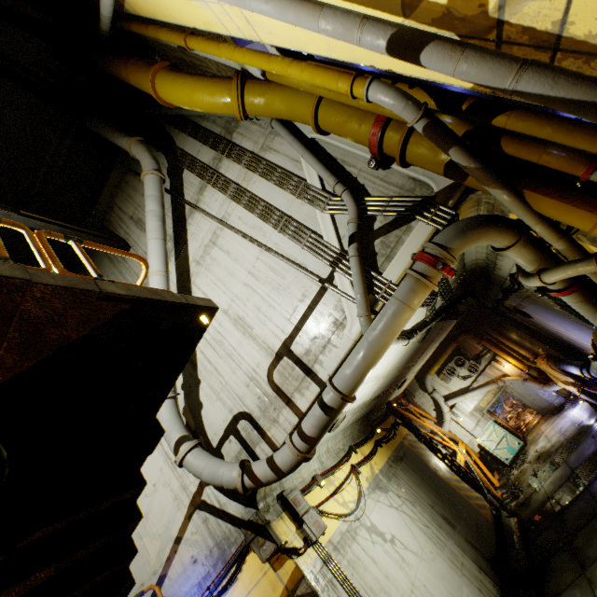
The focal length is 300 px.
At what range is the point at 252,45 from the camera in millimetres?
6098

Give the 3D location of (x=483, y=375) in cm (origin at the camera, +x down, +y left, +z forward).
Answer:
(510, -1226, 1977)

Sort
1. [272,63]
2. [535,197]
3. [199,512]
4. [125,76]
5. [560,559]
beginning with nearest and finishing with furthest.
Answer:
1. [535,197]
2. [272,63]
3. [199,512]
4. [125,76]
5. [560,559]

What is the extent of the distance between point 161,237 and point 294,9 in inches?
245

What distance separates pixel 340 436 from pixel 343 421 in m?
1.35

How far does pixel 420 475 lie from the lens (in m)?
12.6

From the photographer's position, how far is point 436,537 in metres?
9.55

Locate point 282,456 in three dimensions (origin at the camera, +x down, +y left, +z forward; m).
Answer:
(3.14, 0.32, 5.93)

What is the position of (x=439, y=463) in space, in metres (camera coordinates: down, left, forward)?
(8.14, -6.99, 14.76)

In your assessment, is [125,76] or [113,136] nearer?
[125,76]

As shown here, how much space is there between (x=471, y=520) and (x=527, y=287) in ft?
30.6

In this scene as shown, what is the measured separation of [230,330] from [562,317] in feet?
36.7

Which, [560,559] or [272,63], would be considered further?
[560,559]

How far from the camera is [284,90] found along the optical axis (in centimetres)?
652

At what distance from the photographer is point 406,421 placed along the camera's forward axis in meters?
17.3

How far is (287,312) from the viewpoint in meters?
7.00

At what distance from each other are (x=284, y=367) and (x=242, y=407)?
5.13 ft

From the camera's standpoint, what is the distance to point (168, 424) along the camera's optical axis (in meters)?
6.81

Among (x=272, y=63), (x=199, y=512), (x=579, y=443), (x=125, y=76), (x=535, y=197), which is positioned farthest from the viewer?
(x=579, y=443)

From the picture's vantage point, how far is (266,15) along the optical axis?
11.2ft

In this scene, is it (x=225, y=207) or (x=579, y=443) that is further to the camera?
(x=579, y=443)

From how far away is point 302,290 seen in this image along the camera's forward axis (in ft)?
22.5

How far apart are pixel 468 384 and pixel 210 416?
1896cm
